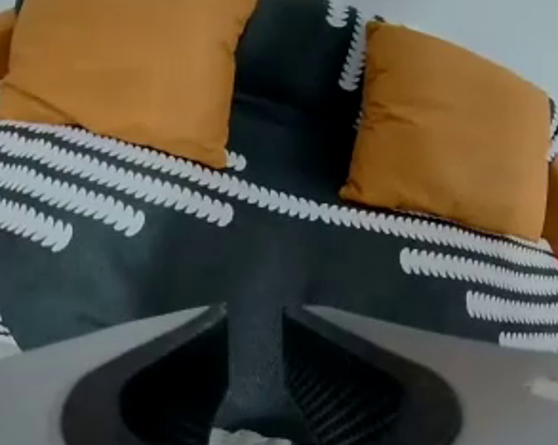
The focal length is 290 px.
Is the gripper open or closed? Open, with a gap between the fingers.
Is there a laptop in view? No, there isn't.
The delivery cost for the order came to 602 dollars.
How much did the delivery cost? The delivery cost 602 dollars.
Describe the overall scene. The camera looks at what seems to be a sofa covered in dark fabric with rows of white leaf-like stripes. Two plain cushions rest against the back, with a pale wall behind. The gripper's two dark fingers reach in from the bottom edge.
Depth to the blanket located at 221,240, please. approximately 42.0 cm
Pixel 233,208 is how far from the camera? approximately 46.1 cm
